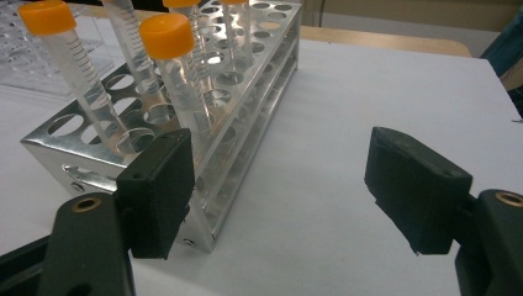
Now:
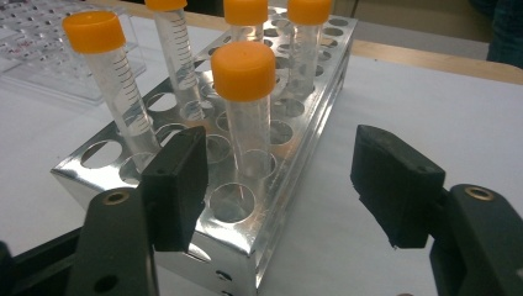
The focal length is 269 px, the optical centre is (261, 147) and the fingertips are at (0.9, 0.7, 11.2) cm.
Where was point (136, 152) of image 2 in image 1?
[95, 121]
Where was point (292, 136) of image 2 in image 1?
[230, 99]
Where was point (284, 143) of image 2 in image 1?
[223, 105]
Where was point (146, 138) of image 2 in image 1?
[104, 110]
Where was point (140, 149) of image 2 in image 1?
[98, 119]
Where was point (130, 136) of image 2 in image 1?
[90, 109]
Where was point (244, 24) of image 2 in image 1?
[179, 5]
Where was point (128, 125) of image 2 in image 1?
[91, 103]
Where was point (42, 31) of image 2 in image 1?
[7, 32]
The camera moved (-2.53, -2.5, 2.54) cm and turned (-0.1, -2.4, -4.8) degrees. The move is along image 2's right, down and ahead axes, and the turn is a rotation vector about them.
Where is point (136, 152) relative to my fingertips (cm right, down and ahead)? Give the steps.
Match in image 1: (95, 121)
Lens distortion: small
Corrected for the turn = (95, 121) rotated by (0.1, 2.4, 4.8) degrees = (113, 108)
Shift in y = 108 - 152 = -44 px
Pixels from centre = 108 - 147 = -39 px
Depth = (focal length * move down - pixels from centre * move ahead) / shift = (269 * (-2.5) - (-39) * 2.54) / (-44) = (-672.5 - (-99.06)) / (-44) = -573.44 / (-44) = 13.0 cm
Right of the camera = (x - centre x) * depth / focal length = (136 - 261) * 13.0 / 269 = -6.0 cm
Down from the camera = (y - centre y) * depth / focal length = (152 - 147) * 13.0 / 269 = 0.2 cm
Offset = (right, down, depth) - fingertips = (-6.0, 0.2, 13.0) - (0.9, 0.7, 11.2) = (-6.9, -0.5, 1.8) cm
Between the fingers? no
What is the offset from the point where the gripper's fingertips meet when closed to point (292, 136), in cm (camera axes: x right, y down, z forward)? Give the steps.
Match in image 1: (230, 99)
Lens distortion: small
Corrected for the turn = (230, 99) rotated by (0.1, 2.4, 4.8) degrees = (245, 97)
Shift in x = 245 - 292 = -47 px
Pixels from centre = 245 - 261 = -16 px
Depth = (focal length * move right - pixels from centre * move ahead) / shift = (269 * (-2.53) - (-16) * 2.54) / (-47) = (-680.57 - (-40.64)) / (-47) = -639.93 / (-47) = 13.6 cm
Right of the camera = (x - centre x) * depth / focal length = (292 - 261) * 13.6 / 269 = 1.6 cm
Down from the camera = (y - centre y) * depth / focal length = (136 - 147) * 13.6 / 269 = -0.6 cm
Offset = (right, down, depth) - fingertips = (1.6, -0.6, 13.6) - (0.9, 0.7, 11.2) = (0.7, -1.3, 2.4) cm
Between the fingers? no
